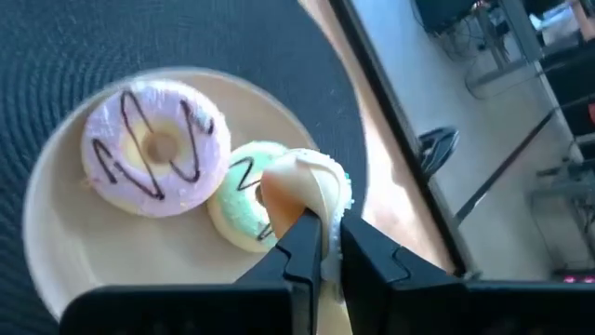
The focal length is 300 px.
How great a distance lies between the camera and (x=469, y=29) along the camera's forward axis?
2.662 meters

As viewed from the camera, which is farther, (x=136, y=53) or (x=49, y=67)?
(x=136, y=53)

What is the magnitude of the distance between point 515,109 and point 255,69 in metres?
3.645

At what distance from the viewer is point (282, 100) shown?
0.985ft

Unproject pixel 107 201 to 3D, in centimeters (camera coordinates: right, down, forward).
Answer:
(-12.2, 2.0, 18.8)

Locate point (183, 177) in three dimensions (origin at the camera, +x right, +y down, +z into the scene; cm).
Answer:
(-7.2, 0.5, 18.4)

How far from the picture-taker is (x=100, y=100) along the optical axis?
0.179 meters

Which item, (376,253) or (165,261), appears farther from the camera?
(165,261)

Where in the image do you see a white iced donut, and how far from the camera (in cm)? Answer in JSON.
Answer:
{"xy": [302, 190], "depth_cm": 10.5}

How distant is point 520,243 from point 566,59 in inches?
74.06

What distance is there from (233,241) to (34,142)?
0.439 feet

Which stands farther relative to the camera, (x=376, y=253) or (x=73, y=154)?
(x=73, y=154)

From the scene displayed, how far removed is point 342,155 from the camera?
329mm

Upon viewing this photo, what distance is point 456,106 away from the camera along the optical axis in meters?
2.354

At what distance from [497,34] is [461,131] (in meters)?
0.975

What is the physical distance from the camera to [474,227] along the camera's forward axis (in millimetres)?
2061

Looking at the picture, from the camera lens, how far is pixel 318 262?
0.261ft

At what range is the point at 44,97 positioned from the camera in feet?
0.620
